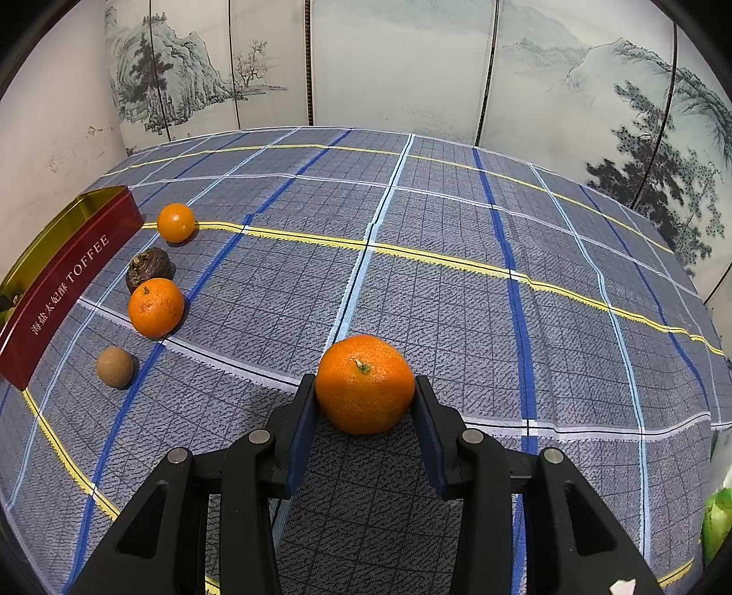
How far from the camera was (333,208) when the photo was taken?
0.228 metres

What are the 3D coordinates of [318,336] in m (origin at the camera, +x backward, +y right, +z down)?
(-0.147, -0.024, 0.013)

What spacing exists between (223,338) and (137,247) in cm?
17.1

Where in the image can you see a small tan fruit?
(114, 366)

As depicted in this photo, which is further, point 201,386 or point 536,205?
point 536,205

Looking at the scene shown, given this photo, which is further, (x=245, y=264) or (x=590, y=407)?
(x=245, y=264)

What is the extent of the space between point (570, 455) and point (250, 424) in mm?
159

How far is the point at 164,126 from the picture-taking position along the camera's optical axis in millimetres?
937

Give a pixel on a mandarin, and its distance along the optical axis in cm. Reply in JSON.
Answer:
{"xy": [365, 402], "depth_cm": 9.8}

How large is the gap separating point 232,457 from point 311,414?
0.120ft

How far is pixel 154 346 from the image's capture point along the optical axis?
5.39 inches

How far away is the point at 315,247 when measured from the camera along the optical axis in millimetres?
194

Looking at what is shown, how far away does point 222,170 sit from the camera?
0.998ft

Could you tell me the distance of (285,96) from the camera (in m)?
0.693

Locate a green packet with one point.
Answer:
[718, 517]

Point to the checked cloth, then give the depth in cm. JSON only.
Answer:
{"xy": [458, 297], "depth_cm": 16.6}

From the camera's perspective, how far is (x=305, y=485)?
99mm

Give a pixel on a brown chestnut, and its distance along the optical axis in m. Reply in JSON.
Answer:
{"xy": [149, 268], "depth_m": 0.152}

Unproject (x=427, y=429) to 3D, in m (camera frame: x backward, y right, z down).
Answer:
(-0.084, 0.021, 0.038)

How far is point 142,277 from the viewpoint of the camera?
149 millimetres

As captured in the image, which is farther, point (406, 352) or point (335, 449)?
point (406, 352)

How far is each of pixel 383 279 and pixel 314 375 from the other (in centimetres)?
8.4

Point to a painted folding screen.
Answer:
[388, 68]
